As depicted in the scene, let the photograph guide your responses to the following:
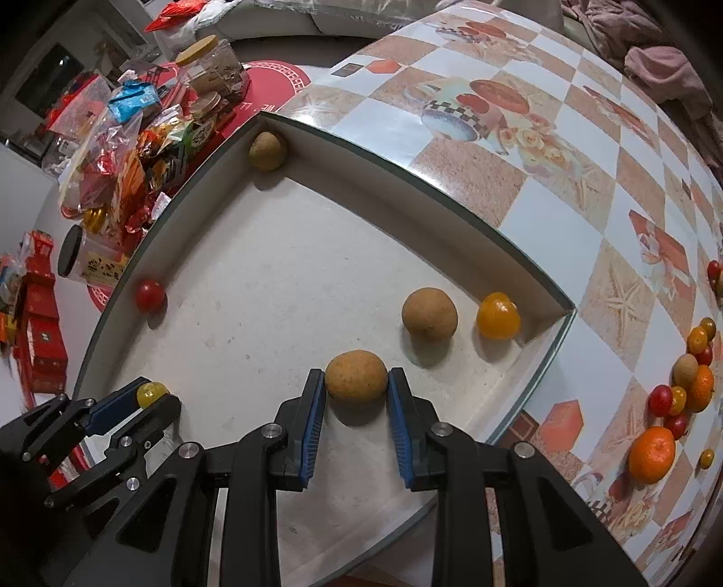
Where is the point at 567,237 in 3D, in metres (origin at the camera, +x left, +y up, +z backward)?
(-0.128, 0.043, -0.128)

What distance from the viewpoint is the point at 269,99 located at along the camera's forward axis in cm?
45.3

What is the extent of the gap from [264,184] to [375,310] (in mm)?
112

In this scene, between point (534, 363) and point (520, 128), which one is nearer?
point (534, 363)

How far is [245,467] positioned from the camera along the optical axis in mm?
61

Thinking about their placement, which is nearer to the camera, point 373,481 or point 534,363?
point 534,363

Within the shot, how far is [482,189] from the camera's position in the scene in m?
0.142

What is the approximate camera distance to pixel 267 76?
0.479m

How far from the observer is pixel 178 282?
0.525 ft

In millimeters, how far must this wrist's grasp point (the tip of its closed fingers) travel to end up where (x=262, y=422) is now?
55

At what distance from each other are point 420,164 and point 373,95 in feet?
0.271

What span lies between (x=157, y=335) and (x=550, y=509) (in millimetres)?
220

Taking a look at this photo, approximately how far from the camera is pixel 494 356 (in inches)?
4.86

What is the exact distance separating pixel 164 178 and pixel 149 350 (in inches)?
15.49

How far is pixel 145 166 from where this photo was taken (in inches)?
14.13

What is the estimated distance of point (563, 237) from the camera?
0.128 m

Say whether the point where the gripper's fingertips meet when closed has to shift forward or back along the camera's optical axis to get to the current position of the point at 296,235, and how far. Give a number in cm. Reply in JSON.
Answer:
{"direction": "forward", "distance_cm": 2.2}

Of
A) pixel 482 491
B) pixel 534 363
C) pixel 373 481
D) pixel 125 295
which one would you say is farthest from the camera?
pixel 125 295

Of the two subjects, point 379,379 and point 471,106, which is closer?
point 379,379

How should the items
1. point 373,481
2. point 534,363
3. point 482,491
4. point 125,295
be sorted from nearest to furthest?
point 482,491, point 534,363, point 373,481, point 125,295

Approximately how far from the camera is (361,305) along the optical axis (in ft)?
0.452

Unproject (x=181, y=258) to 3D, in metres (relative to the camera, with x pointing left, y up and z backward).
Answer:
(0.120, 0.035, -0.164)

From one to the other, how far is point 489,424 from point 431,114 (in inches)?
7.73

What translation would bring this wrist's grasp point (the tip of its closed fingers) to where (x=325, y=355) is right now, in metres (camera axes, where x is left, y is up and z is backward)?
(0.016, 0.013, -0.006)

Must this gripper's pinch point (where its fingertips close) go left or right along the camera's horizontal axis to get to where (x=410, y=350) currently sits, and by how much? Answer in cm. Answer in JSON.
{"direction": "right", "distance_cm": 2.5}

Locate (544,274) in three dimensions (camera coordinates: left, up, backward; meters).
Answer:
(-0.078, 0.014, -0.095)

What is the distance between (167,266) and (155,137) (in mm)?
468
